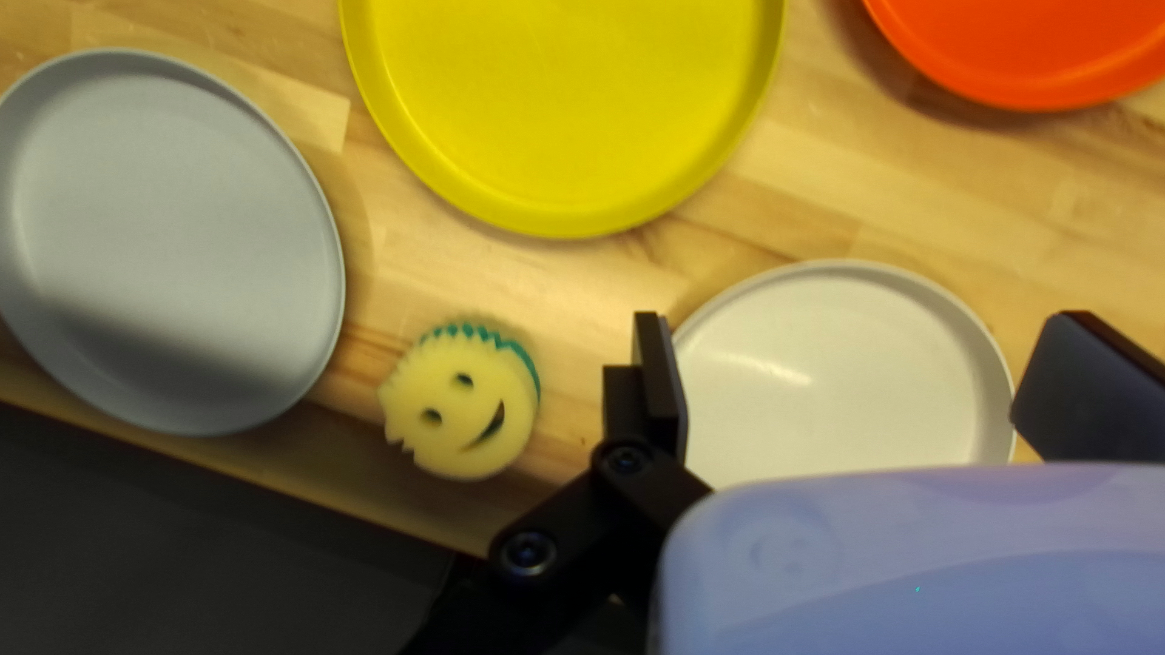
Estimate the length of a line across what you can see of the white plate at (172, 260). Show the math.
Real span ≈ 24.8 cm
Edge pixels: (172, 59), (172, 432)
Span in pixels = 432 - 59 = 373 px
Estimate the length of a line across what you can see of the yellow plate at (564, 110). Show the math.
Real span ≈ 22.2 cm
Edge pixels: (374, 118), (750, 118)
Span in pixels = 750 - 374 = 376 px
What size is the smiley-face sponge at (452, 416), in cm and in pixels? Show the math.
Real span ≈ 10.6 cm
Edge pixels: (415, 463), (513, 339)
Span in pixels = √((513 - 415)² + (463 - 339)²) = 158 px
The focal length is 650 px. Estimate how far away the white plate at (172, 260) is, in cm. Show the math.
Distance from the camera = focal length × real span / span in pixels = 650 × 24.8 / 373 = 43.2 cm
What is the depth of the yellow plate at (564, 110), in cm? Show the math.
Distance from the camera = focal length × real span / span in pixels = 650 × 22.2 / 376 = 38.4 cm
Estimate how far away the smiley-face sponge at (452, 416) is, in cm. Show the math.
Distance from the camera = focal length × real span / span in pixels = 650 × 10.6 / 158 = 43.6 cm
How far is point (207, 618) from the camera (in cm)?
42.8
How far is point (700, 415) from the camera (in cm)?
45.6
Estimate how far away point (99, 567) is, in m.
0.432
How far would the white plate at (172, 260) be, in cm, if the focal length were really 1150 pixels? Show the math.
Distance from the camera = focal length × real span / span in pixels = 1150 × 24.8 / 373 = 76.5 cm
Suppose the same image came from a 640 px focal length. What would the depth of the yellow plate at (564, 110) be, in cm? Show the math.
Distance from the camera = focal length × real span / span in pixels = 640 × 22.2 / 376 = 37.8 cm
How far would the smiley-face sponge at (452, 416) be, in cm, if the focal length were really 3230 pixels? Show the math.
Distance from the camera = focal length × real span / span in pixels = 3230 × 10.6 / 158 = 216.7 cm
